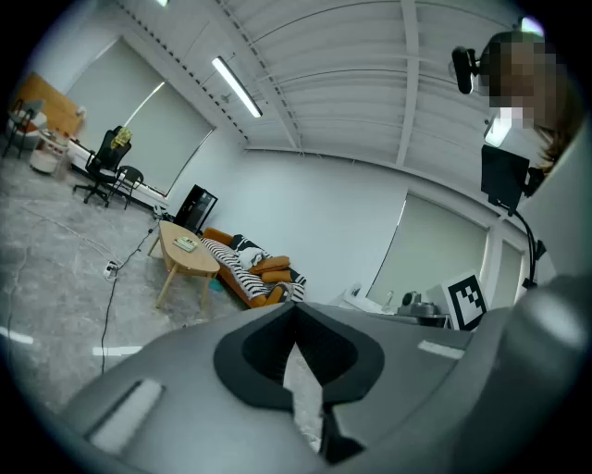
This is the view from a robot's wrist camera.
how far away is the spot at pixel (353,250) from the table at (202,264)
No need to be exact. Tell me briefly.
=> Best guess: 1.7 m.
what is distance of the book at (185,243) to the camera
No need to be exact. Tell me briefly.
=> It's about 1.0 m away.
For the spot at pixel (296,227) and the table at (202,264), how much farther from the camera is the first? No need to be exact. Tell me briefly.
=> Something like 1.2 m.
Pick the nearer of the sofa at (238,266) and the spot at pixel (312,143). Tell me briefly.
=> The sofa at (238,266) is the nearer one.
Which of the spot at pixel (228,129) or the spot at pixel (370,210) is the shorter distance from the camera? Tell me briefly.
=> That would be the spot at pixel (370,210).
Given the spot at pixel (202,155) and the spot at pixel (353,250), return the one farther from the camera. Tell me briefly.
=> The farther one is the spot at pixel (202,155).
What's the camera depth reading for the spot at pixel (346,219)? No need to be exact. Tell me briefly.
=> 1.9 m.
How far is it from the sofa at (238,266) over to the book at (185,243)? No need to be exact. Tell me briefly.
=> Somewhere around 0.7 m.
